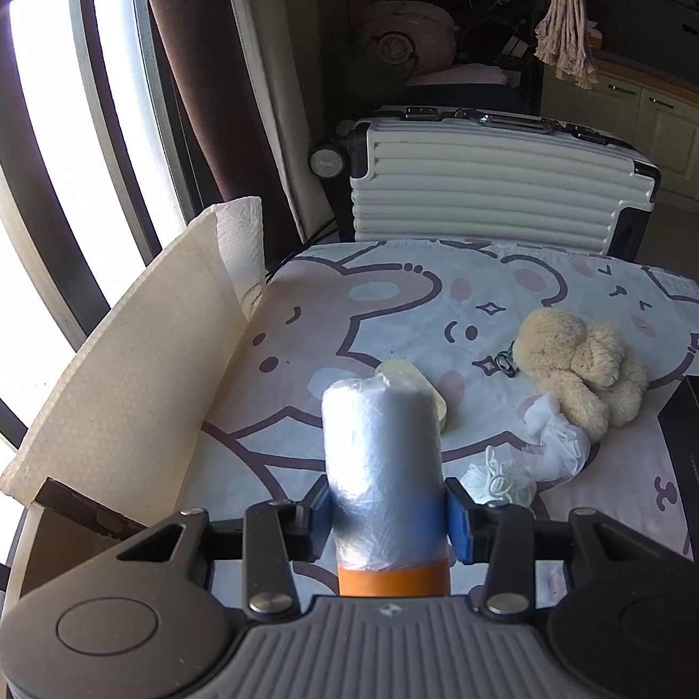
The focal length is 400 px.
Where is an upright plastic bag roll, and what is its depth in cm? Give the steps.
Location: (383, 468)
Endpoints: (328, 482), (443, 477)
Size in the image = sqrt((443 - 328)^2 + (482 - 477)^2) = 115 px
Actual size: about 3.9 cm
Distance from the camera = focal length * actual size / size in the image = 400 * 3.9 / 115 = 13.6 cm
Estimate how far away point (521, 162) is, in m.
0.480
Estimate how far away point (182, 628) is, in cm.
5.0
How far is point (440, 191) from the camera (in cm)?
53.2
